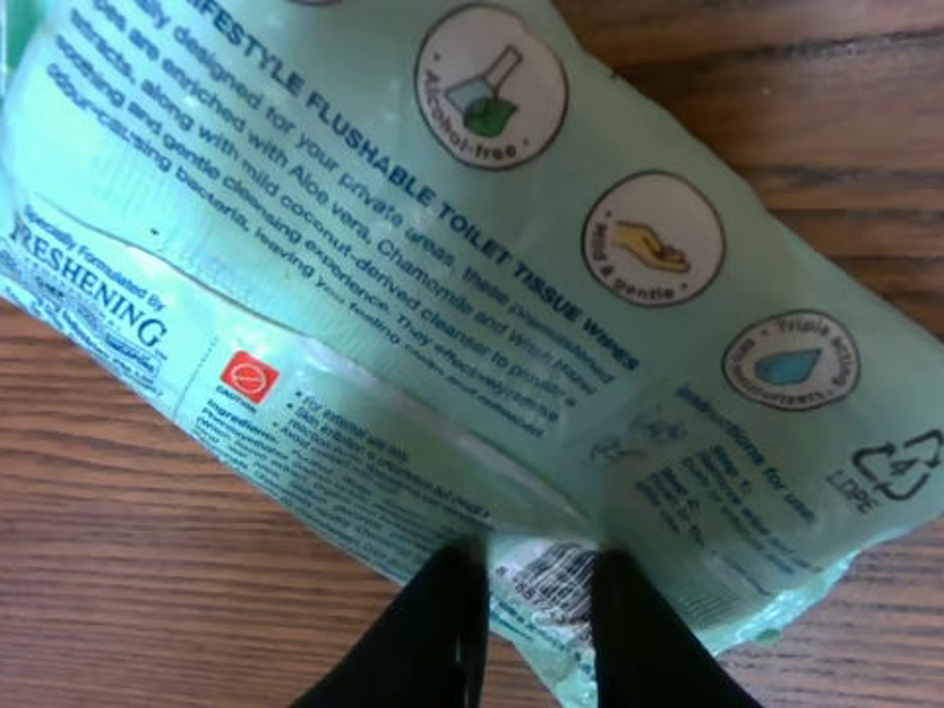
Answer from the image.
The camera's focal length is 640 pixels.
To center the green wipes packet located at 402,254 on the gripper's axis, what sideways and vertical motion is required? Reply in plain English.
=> Adjust 1.3 cm to the left and 5.2 cm up.
